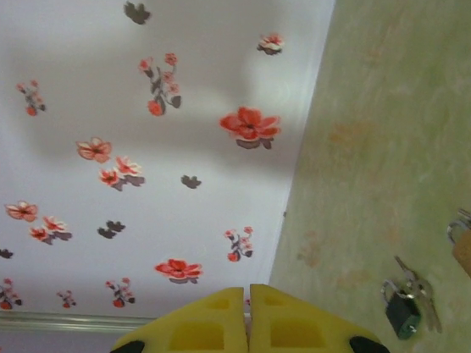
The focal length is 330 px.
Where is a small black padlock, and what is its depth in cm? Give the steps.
Position in the image: (402, 314)
Endpoints: (386, 280), (413, 334)
Size in pixels = √((413 - 386)² + (334 - 280)²) = 60 px
Real size ≈ 5.2 cm
Depth = focal length · real size / size in pixels = 330 · 5.2 / 60 = 28.6 cm
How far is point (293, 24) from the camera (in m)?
0.561
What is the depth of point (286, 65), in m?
0.594
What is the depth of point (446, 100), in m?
0.265
